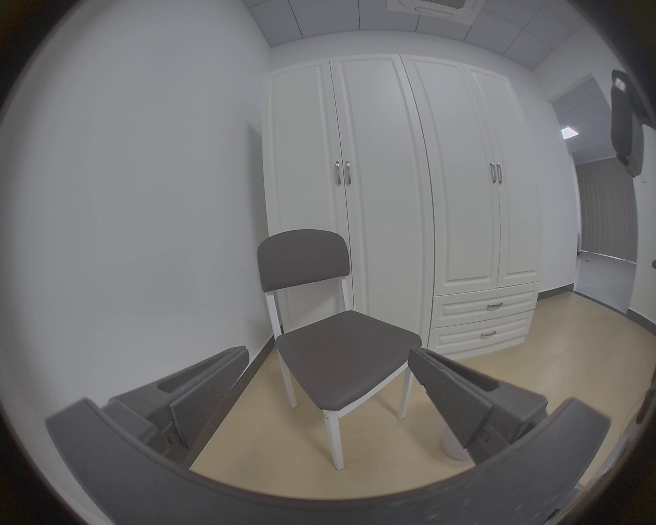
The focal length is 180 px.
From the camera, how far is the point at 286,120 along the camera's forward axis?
29.26 inches

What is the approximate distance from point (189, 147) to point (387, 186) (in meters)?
0.894

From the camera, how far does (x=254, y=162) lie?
42.71 inches

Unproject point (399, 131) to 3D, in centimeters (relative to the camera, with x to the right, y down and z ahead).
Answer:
(33.9, -61.7, 67.6)

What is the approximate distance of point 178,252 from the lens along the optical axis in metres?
0.546

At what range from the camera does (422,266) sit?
2.544ft

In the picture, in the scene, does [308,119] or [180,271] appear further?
[308,119]

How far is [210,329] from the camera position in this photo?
0.673 metres

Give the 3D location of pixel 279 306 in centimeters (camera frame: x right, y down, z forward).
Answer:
(-25.6, 23.7, 92.0)

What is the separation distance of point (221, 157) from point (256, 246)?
0.580m

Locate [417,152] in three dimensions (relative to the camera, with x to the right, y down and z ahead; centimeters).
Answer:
(41.6, -50.7, 68.3)

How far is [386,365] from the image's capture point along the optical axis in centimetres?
41.2

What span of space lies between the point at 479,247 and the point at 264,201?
1.372 m

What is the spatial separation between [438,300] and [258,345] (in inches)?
42.16

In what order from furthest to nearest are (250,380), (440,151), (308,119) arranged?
(250,380) > (308,119) > (440,151)

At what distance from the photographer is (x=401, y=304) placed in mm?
822

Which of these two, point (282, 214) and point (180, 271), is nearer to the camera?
point (180, 271)

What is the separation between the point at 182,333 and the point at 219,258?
15.00 inches

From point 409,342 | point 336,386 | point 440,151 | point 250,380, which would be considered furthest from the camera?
point 250,380

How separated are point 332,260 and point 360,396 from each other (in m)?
0.504

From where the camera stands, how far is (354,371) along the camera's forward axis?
0.402 m

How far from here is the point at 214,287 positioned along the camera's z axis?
729 millimetres

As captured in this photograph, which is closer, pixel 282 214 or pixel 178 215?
pixel 178 215
